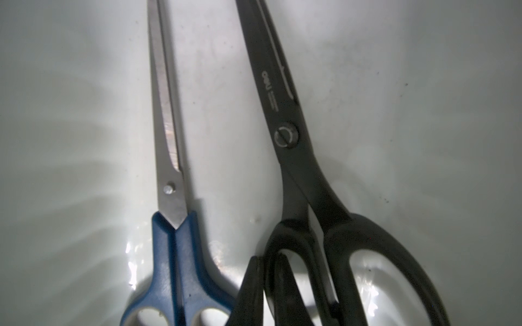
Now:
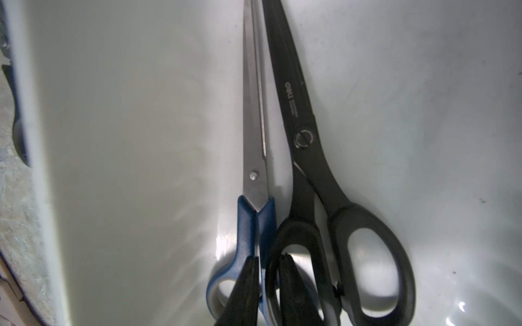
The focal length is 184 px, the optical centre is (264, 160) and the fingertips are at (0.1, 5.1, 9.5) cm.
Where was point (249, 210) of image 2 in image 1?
[166, 227]
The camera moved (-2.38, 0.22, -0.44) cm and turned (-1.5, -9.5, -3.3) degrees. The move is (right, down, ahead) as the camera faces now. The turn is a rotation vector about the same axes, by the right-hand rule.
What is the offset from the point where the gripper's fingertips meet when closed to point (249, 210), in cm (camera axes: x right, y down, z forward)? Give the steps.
Same point in image 1: (166, 227)
Lens distortion: small
Without the rotation = (166, 227) rotated by (1.5, 9.5, 3.3) degrees = (200, 213)
Parallax in x = 200 − 249 = -49 px
Pixels from centre = 200 − 264 = -64 px
Depth = (focal length × move right − pixels from centre × move ahead) ÷ parallax = (184 × (-2.38) − (-64) × (-0.44)) ÷ (-49) = (-437.92 − 28.16) ÷ (-49) = -466.08 ÷ (-49) = 9.5 cm
Right of the camera ≈ -0.8 cm
Down from the camera ≈ 2.4 cm
Offset = (right, down, depth) − fingertips = (-0.8, 2.4, 9.5) − (0.1, 5.1, 9.5) = (-0.9, -2.7, 0.0) cm
Between the fingers? no
